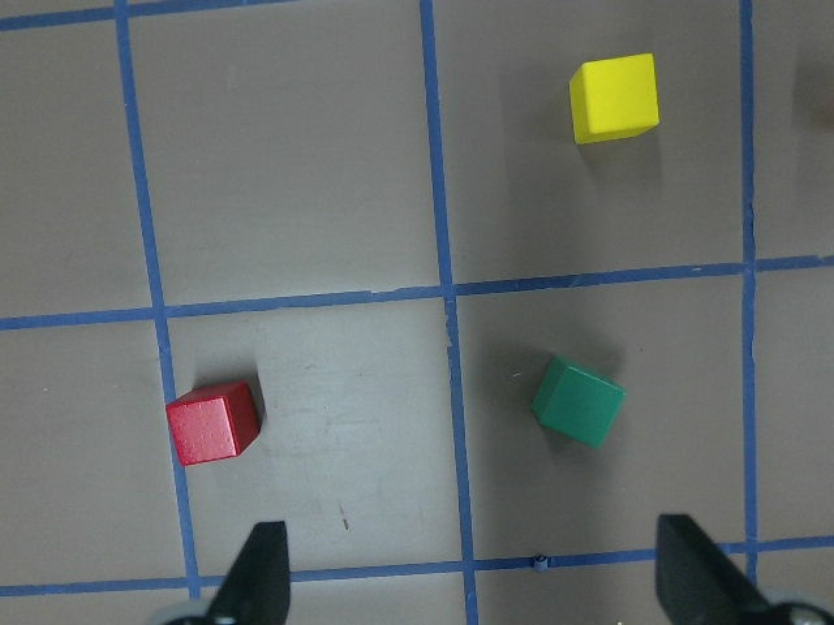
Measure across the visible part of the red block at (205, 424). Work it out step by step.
Actual size ~ 6.7 cm
Edge pixels: (173, 433), (256, 412)
Size in pixels = sqrt((256 - 173)**2 + (433 - 412)**2) = 86 px
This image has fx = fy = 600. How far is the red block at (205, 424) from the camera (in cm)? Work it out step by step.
Distance from the camera = focal length * actual size / size in pixels = 600 * 6.7 / 86 = 46.7 cm
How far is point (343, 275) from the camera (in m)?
0.493
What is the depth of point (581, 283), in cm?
48.9
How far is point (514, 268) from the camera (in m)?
0.489
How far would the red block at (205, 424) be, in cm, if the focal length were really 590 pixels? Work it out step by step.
Distance from the camera = focal length * actual size / size in pixels = 590 * 6.7 / 86 = 46.0 cm
